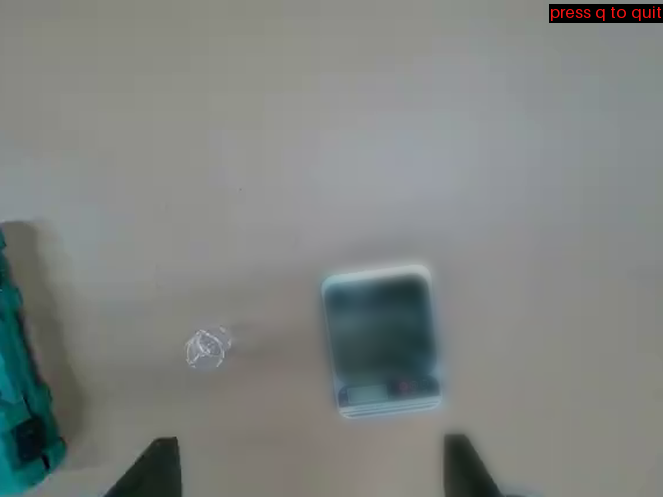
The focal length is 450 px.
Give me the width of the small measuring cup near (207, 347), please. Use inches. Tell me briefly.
The small measuring cup near (207, 347): about 2.4 inches.
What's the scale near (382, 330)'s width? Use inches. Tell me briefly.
That'd be about 5.6 inches.
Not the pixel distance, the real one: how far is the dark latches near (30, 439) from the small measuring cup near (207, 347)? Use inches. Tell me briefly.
My estimate is 9.8 inches.
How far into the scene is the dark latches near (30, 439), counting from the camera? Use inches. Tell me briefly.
22.7 inches, roughly.
